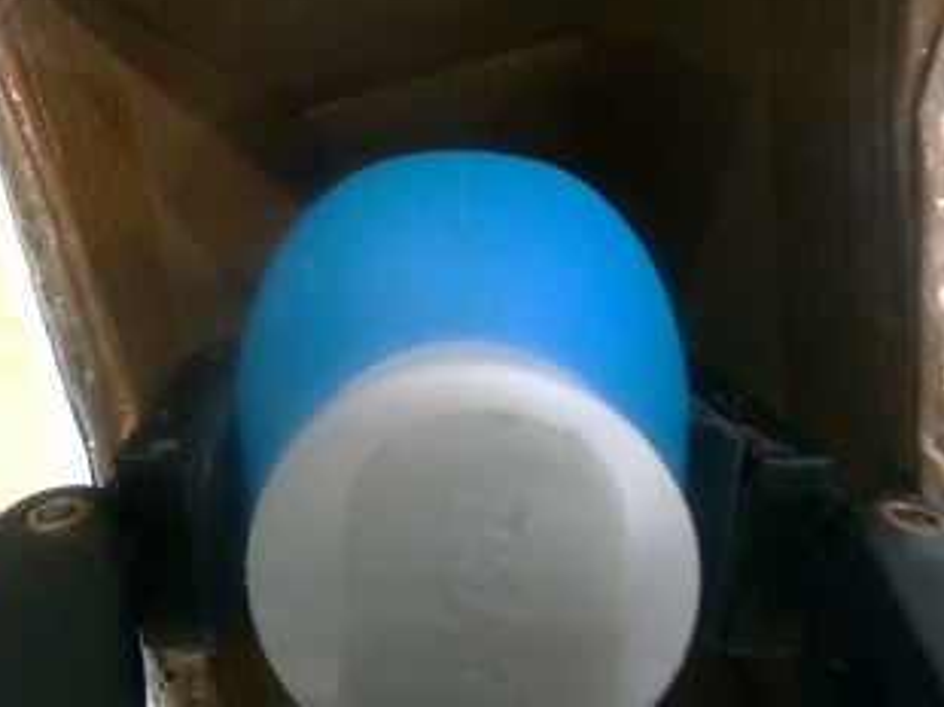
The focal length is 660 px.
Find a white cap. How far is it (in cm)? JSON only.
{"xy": [476, 543], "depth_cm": 5.9}
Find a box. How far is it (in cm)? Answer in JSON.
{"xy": [735, 95], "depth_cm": 11.2}
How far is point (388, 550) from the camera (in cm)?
6.0
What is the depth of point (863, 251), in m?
0.079
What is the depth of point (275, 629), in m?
0.062
